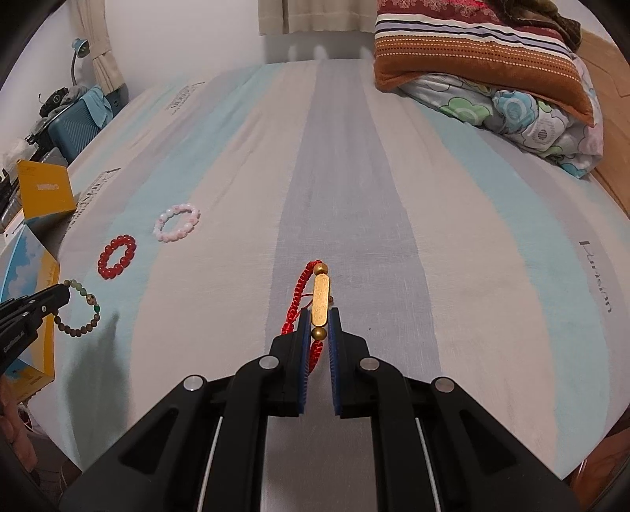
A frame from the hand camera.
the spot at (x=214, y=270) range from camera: 24 cm
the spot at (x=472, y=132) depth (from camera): 48 cm
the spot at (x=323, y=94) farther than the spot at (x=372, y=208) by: 28 cm
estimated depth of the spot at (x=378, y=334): 20 cm
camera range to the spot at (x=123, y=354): 18 cm
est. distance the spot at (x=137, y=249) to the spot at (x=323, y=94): 60 cm
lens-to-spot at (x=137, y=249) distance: 26 cm
